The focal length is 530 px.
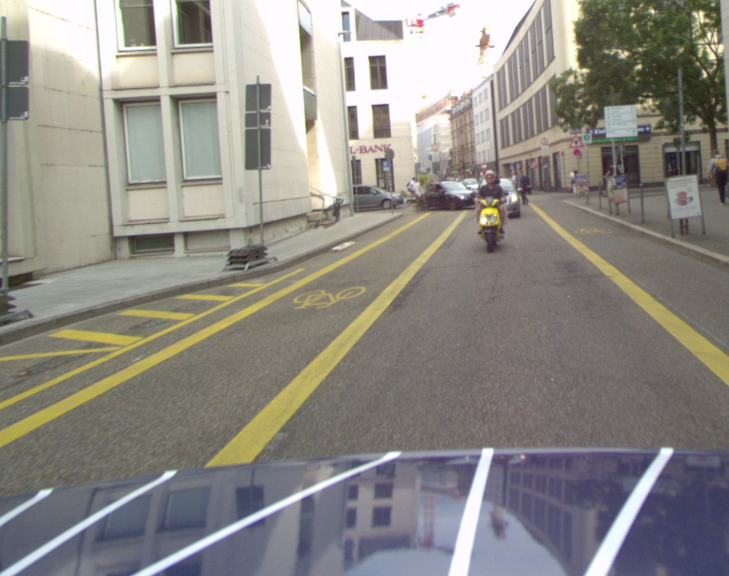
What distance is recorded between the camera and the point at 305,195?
18397 millimetres

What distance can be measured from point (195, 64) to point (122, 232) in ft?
14.1

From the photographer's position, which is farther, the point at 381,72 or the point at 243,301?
the point at 381,72

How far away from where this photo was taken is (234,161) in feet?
43.6

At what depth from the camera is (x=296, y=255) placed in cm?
1409

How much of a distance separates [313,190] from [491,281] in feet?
44.8

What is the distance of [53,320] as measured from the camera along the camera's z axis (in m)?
9.07

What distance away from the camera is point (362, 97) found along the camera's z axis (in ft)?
128

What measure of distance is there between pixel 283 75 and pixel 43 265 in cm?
816

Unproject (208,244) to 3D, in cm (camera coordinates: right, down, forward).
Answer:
(-356, -115, 1409)

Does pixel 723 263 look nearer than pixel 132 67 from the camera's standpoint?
Yes

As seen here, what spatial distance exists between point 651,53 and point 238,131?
20464mm

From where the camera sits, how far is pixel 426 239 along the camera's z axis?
15493mm

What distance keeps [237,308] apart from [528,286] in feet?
14.5

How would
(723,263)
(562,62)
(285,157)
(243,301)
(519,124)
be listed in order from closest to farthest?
1. (723,263)
2. (243,301)
3. (285,157)
4. (562,62)
5. (519,124)

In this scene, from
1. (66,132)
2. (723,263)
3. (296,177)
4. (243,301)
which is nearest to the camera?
(723,263)

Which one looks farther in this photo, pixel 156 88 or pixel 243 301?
pixel 156 88

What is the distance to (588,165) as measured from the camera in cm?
3707

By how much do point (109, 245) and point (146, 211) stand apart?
1102 millimetres

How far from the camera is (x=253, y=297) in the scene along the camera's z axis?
9.65 metres

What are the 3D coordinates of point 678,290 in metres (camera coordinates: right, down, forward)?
(4.33, 0.12, 6.70)

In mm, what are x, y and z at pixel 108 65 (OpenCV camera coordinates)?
(-5842, -5279, 13399)

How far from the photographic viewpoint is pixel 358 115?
39.5 meters
